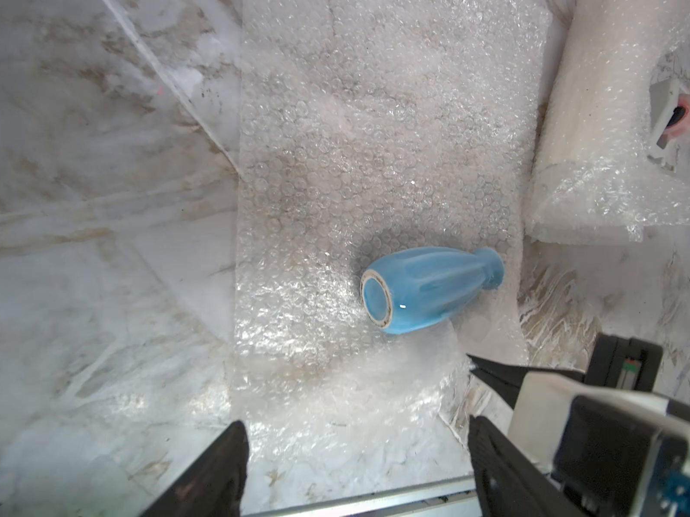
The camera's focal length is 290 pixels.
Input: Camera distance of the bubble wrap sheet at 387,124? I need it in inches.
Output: 9.8 inches.
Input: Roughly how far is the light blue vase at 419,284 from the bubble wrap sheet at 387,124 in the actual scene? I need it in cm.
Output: 13.4 centimetres.
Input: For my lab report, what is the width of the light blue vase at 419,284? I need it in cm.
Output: 5.3 centimetres.
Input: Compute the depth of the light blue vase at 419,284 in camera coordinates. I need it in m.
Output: 0.203 metres.
